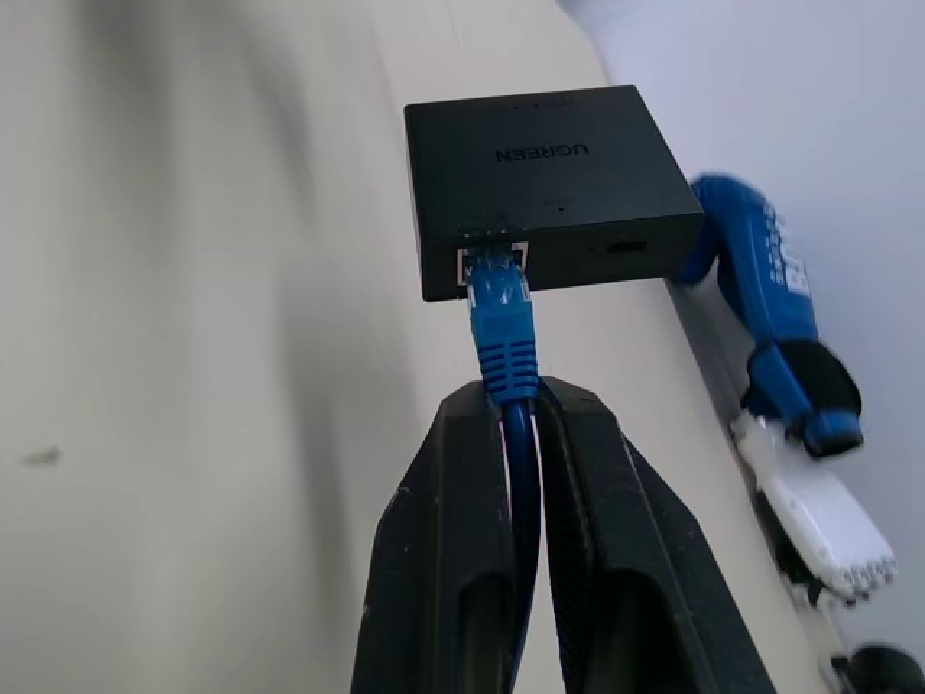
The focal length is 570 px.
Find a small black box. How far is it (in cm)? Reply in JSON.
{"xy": [570, 177], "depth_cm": 10.9}
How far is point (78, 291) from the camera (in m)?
0.15
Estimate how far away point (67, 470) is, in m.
0.13
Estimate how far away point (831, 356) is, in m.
0.43
